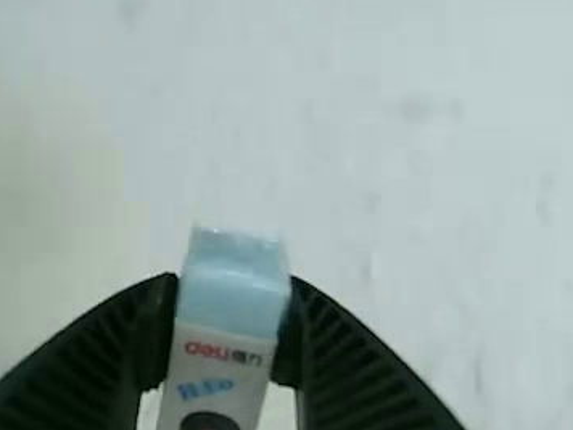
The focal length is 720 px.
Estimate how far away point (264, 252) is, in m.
0.129
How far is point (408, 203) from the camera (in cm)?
29.3
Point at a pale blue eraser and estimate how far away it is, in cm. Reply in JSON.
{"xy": [224, 393], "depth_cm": 12.9}
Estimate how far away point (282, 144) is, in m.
0.303
